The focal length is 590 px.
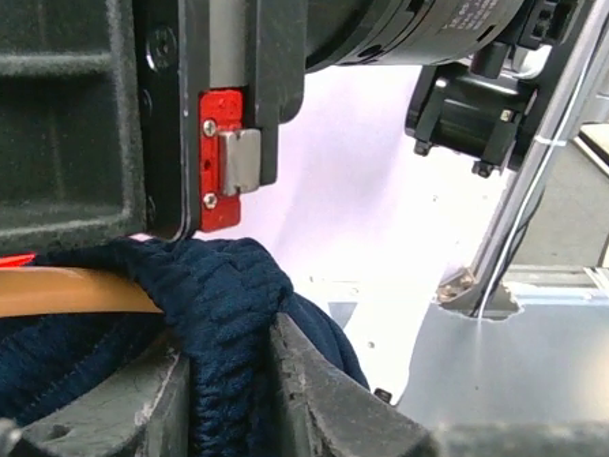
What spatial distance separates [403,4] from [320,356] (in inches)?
3.03

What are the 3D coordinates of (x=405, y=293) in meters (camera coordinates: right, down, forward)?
(0.076, 0.050, 0.460)

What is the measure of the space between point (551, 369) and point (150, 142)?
750 millimetres

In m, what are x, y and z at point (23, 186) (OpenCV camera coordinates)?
(-0.040, -0.006, 0.081)

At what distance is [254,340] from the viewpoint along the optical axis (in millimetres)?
123

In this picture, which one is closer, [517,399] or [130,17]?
[130,17]

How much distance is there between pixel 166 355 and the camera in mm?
107

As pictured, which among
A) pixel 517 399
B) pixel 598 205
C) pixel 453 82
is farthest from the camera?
pixel 598 205

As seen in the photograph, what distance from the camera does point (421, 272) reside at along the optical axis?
45.6 centimetres

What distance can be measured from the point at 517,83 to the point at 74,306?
398 mm

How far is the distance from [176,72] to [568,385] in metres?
0.747

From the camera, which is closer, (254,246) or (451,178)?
(254,246)

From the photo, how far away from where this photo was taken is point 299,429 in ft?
0.272

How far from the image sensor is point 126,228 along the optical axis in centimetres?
8.2

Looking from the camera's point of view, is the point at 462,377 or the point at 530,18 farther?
the point at 462,377

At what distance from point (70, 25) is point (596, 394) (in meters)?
0.768

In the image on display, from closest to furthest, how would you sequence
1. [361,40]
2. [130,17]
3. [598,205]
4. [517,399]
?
[130,17] → [361,40] → [517,399] → [598,205]

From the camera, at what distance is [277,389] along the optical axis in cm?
11.5

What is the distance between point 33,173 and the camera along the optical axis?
0.081 m

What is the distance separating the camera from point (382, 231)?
481 mm

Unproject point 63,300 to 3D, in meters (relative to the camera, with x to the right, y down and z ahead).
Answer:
(-0.042, 0.013, 0.099)

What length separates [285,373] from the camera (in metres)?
0.103

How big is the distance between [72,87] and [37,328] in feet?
0.212
